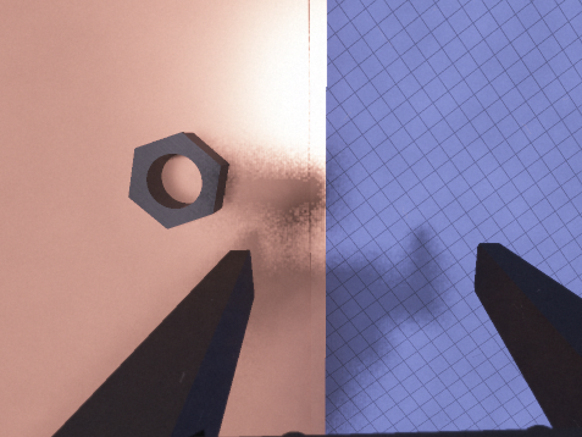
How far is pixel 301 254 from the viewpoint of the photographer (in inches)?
9.53

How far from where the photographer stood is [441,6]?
0.222m

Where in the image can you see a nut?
[155, 191]

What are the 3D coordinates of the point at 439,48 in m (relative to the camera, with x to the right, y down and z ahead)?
(0.071, -0.081, 0.225)

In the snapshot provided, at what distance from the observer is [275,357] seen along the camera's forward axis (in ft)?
0.826

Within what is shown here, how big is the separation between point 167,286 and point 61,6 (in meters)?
0.139

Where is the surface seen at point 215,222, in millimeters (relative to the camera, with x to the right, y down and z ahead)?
(-37, 2, 242)

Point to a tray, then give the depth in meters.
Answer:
(57,172), 0.244 meters

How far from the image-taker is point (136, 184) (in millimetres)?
221

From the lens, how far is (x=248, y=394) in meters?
0.256

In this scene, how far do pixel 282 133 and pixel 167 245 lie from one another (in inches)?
3.17

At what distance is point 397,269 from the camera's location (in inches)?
9.57

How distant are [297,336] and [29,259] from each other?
0.460 feet

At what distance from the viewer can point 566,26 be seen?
21.9cm

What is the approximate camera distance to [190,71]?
0.232 m

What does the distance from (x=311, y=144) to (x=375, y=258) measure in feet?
0.221

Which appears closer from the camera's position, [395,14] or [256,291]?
[395,14]
